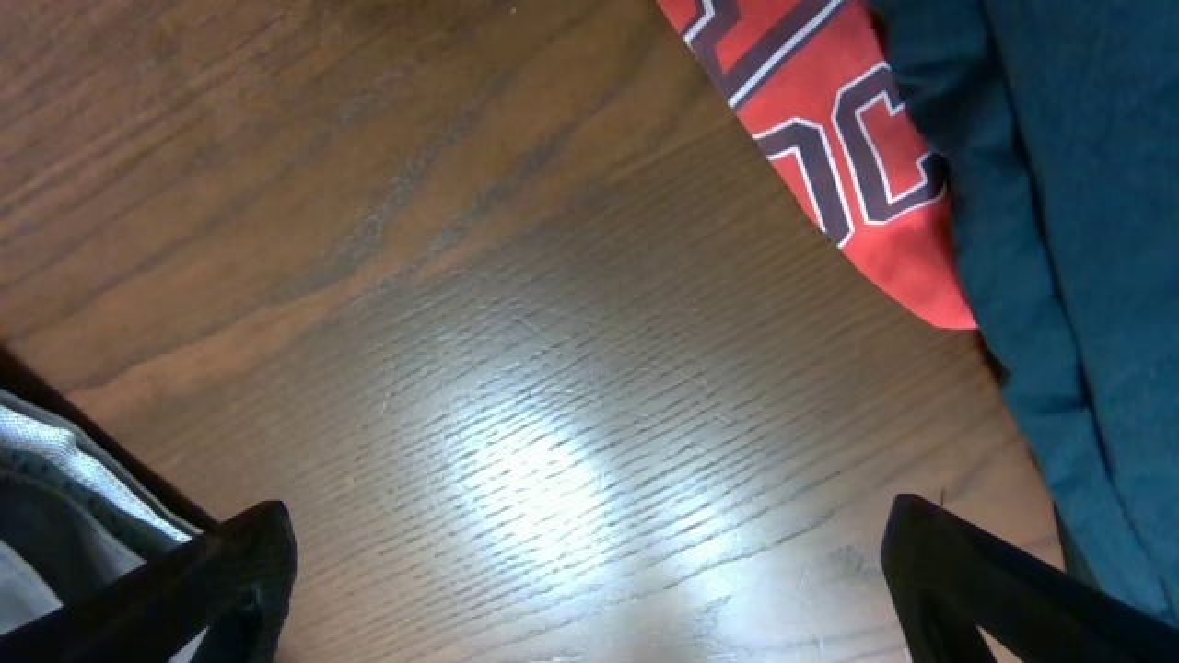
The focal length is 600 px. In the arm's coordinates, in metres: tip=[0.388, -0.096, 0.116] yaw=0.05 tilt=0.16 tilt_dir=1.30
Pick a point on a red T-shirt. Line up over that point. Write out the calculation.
Red T-shirt: pixel (787, 52)
Spot straight below the gripper: (568, 329)
Error right in the picture: about 0.066 m
Error up in the picture: about 0.090 m
Picture right, in the arm's axes = (cos(yaw), sin(yaw)) = (cos(0.05), sin(0.05)) = (0.999, 0.050)
Picture up, in the arm's axes = (-sin(yaw), cos(yaw)) = (-0.050, 0.999)
Move = error right * picture right + error up * picture up = 0.066 * (0.999, 0.050) + 0.090 * (-0.050, 0.999) = (0.061, 0.093) m
New position = tip + move = (0.388, -0.096) + (0.061, 0.093) = (0.449, -0.003) m
Length of the move = sqrt(0.061^2 + 0.093^2) = 0.111 m
Lined up before the move (within 0.02 m)? 0.111 >= 0.02, so no
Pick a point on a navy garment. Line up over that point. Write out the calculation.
Navy garment: pixel (1038, 80)
Spot straight below the gripper: (568, 329)
Error right in the picture: about 0.123 m
Error up in the picture: about 0.080 m
Picture right, in the arm's axes = (cos(yaw), sin(yaw)) = (cos(0.05), sin(0.05)) = (0.999, 0.050)
Picture up, in the arm's axes = (-sin(yaw), cos(yaw)) = (-0.050, 0.999)
Move = error right * picture right + error up * picture up = 0.123 * (0.999, 0.050) + 0.080 * (-0.050, 0.999) = (0.119, 0.086) m
New position = tip + move = (0.388, -0.096) + (0.119, 0.086) = (0.507, -0.010) m
Length of the move = sqrt(0.119^2 + 0.086^2) = 0.147 m
Lined up before the move (within 0.02 m)? 0.147 >= 0.02, so no
